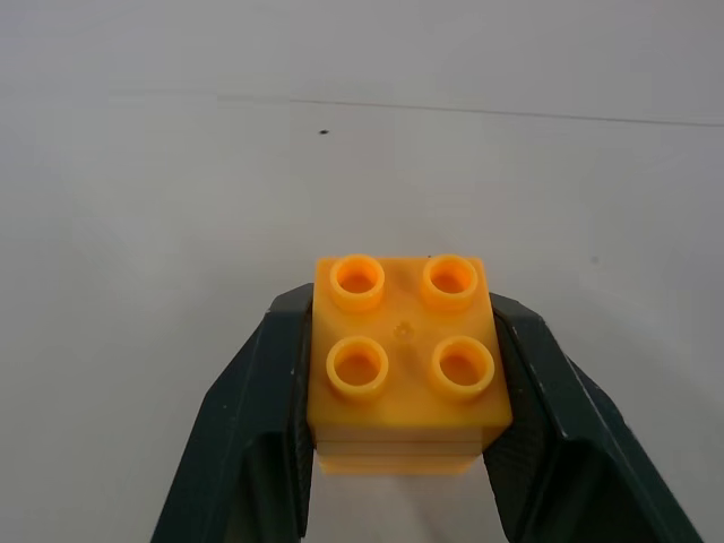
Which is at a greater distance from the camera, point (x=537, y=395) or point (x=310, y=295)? point (x=310, y=295)
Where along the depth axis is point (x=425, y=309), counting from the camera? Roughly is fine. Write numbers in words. three inches
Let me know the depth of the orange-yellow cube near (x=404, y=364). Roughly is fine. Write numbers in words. three inches
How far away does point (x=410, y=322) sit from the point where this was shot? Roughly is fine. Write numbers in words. three inches
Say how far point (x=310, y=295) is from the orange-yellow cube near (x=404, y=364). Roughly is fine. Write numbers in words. one inch
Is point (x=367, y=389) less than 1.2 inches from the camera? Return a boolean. false
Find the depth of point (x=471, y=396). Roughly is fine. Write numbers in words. three inches
